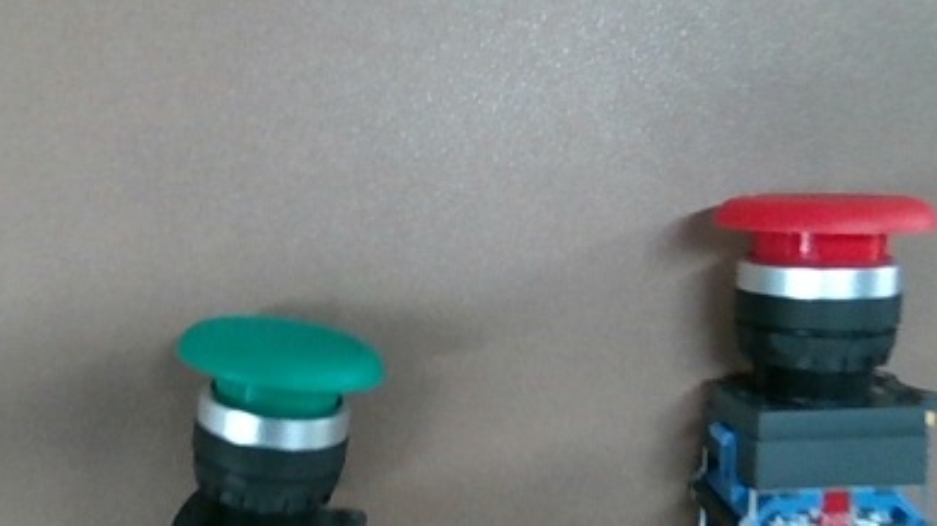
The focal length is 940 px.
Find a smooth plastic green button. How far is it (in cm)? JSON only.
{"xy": [278, 360], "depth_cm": 16.8}
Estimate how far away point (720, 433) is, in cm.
18.2
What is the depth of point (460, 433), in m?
0.20
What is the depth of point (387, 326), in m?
0.19
